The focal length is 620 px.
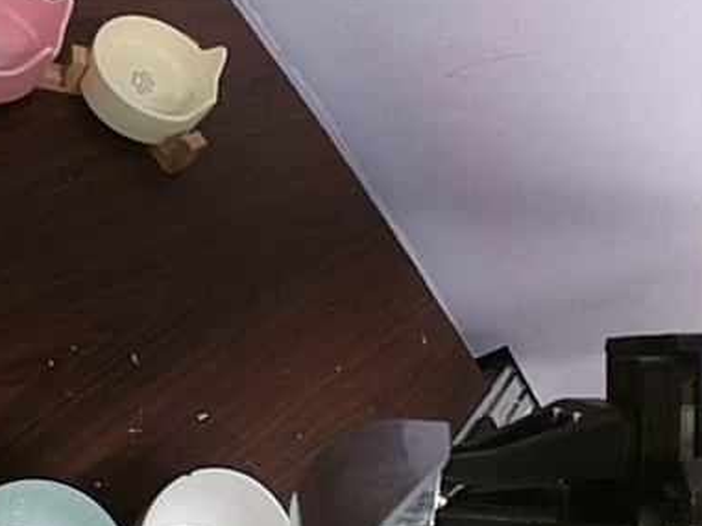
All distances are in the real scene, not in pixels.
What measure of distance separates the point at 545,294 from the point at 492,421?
0.171 meters

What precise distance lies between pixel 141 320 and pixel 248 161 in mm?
232

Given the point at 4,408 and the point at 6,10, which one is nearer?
the point at 4,408

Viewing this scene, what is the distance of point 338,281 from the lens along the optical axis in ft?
2.102

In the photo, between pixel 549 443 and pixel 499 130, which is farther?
pixel 499 130

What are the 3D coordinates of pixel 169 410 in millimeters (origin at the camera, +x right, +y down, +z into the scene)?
(-134, 109, 438)

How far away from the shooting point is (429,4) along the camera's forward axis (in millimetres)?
694

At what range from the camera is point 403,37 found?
726 millimetres

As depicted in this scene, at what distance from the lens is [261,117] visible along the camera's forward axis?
67.8 centimetres

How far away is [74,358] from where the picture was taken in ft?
1.325

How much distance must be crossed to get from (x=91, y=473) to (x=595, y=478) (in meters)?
0.326

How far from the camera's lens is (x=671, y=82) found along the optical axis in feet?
1.928

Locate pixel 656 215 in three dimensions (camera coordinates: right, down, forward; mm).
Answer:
(344, -57, 645)

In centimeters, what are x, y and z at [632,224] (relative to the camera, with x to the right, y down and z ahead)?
(32.1, -4.7, 66.2)

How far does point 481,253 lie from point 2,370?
0.573m

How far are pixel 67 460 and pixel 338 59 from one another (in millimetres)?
595

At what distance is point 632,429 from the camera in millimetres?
174

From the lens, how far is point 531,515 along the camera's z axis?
7.21 inches

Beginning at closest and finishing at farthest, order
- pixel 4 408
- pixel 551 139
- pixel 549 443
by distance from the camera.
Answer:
pixel 549 443 < pixel 4 408 < pixel 551 139

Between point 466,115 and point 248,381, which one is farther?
point 466,115

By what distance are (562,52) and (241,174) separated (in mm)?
374

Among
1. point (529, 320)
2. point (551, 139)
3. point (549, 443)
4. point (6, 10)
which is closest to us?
point (549, 443)

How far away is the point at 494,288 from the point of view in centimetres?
77.9
